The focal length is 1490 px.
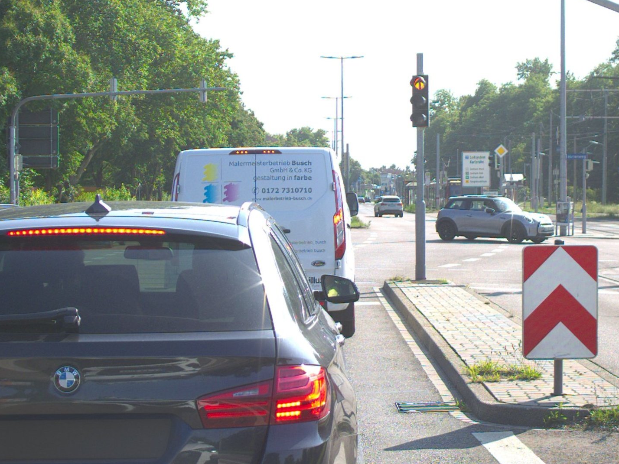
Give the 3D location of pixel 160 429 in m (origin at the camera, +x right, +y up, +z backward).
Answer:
(-0.46, -0.60, -4.57)

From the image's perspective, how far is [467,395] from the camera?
36.5 ft

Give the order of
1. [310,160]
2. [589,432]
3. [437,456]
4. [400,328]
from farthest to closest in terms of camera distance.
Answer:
[400,328]
[310,160]
[589,432]
[437,456]

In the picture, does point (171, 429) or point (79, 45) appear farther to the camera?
point (79, 45)

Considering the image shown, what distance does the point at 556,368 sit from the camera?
464 inches

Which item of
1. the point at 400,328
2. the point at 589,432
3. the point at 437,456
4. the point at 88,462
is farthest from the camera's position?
the point at 400,328

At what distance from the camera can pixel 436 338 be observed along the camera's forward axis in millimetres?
14878

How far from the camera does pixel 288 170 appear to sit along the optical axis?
14742 millimetres

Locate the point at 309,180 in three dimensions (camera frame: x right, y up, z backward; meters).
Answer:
(0.00, 0.51, -14.76)

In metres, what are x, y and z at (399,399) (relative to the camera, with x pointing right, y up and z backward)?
(0.65, -1.22, -10.85)

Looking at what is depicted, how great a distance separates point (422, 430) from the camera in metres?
9.62

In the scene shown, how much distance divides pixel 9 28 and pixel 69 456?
5460 centimetres

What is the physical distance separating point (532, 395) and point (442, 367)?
277 centimetres

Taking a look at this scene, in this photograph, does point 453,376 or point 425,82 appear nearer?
point 453,376

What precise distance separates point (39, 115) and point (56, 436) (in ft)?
200

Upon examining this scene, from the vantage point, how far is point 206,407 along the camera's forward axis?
4617 millimetres

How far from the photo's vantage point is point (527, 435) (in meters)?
9.22

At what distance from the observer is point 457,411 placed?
10360 mm

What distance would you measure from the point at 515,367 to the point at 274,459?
7.28 metres

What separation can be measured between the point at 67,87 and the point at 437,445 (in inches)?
2046

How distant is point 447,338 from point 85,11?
53523 millimetres

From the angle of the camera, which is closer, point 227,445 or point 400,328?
point 227,445

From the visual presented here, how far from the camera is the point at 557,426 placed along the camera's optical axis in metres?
9.55
